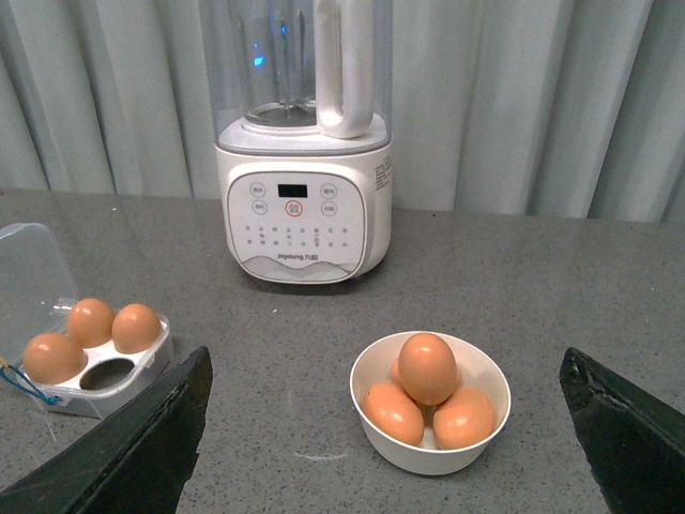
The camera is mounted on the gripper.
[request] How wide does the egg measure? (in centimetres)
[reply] 4.9 cm
